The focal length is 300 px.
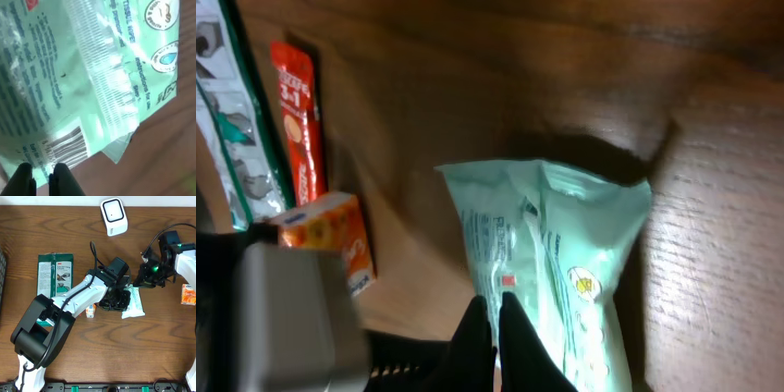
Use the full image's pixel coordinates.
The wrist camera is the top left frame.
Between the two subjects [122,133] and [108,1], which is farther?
[122,133]

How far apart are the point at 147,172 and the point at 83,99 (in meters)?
0.113

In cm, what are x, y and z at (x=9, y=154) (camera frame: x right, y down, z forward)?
(-2.8, 1.8, 9.1)

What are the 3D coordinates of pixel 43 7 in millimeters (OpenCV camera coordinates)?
(-14, -23, 72)

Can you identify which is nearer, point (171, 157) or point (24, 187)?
point (24, 187)

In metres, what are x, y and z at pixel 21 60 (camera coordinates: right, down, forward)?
(-0.020, -0.010, 0.074)

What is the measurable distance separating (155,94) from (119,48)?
25 millimetres

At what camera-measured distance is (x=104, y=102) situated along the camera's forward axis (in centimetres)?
9.8

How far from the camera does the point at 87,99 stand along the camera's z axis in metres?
0.094

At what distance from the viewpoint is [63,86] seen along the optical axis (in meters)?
0.086

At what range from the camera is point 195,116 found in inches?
7.64

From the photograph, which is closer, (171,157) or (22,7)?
(22,7)

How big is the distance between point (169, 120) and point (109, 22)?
0.343ft

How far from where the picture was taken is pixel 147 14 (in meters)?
0.093

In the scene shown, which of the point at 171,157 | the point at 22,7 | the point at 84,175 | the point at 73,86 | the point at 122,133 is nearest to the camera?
the point at 22,7

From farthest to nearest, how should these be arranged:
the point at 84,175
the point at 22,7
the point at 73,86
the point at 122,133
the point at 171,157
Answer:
the point at 171,157 > the point at 84,175 > the point at 122,133 > the point at 73,86 > the point at 22,7

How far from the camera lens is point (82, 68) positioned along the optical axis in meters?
0.088

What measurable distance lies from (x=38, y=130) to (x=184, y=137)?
13.1cm

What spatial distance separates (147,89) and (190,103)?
0.085m

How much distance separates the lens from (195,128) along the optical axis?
201 mm

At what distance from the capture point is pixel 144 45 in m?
0.098

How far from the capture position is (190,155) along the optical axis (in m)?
0.214

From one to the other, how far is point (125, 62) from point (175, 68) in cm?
2.3
